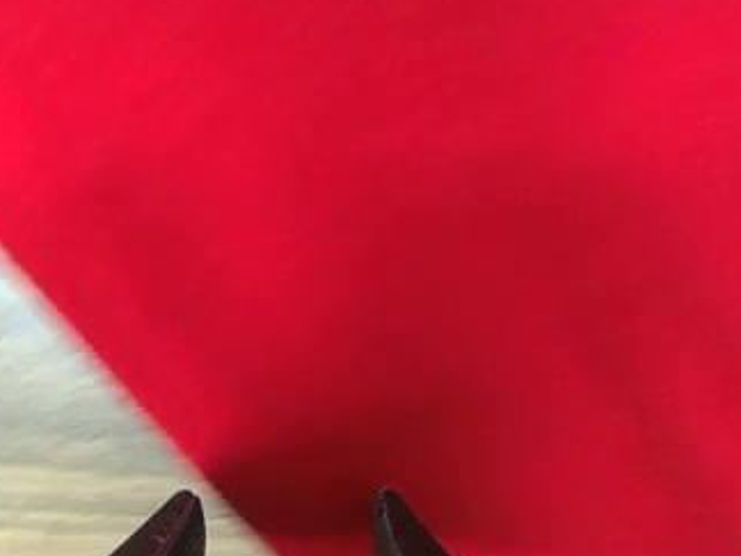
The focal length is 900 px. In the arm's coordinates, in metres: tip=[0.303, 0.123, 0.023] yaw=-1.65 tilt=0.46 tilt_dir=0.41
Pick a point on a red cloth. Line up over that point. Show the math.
Red cloth: at (570, 193)
Spot straight below the gripper: (297, 481)
Error right in the picture ≈ 0.040 m
Error up in the picture ≈ 0.052 m
Picture right, in the arm's axes = (cos(yaw), sin(yaw)) = (cos(-1.65), sin(-1.65)) = (-0.079, -0.997)
Picture up, in the arm's axes = (-sin(yaw), cos(yaw)) = (0.997, -0.079)
Move = error right * picture right + error up * picture up = 0.040 * (-0.079, -0.997) + 0.052 * (0.997, -0.079) = (0.049, -0.044) m
Target = tip + move = (0.303, 0.123) + (0.049, -0.044) = (0.352, 0.079) m
Distance to move = sqrt(0.049^2 + (-0.044)^2) = 0.066 m
Lined up before the move (within 0.02 m)? 0.066 >= 0.02, so no
